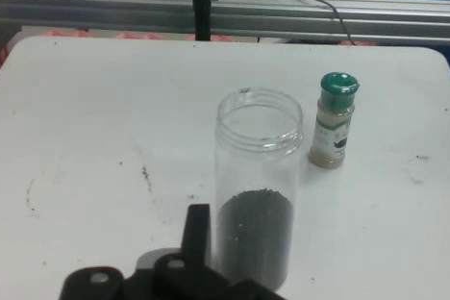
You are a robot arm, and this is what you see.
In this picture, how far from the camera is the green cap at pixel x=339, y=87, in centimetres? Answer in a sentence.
Measured from the camera, the green cap at pixel x=339, y=87 is 57.1 centimetres away.
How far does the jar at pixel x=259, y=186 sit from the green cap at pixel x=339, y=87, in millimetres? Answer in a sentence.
The estimated distance from the jar at pixel x=259, y=186 to the green cap at pixel x=339, y=87 is 194 millimetres.
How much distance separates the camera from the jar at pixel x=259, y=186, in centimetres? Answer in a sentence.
In this image, the depth of the jar at pixel x=259, y=186 is roughly 41.5 centimetres.
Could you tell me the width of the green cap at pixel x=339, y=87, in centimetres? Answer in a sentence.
The physical width of the green cap at pixel x=339, y=87 comes out to 3.4 centimetres.
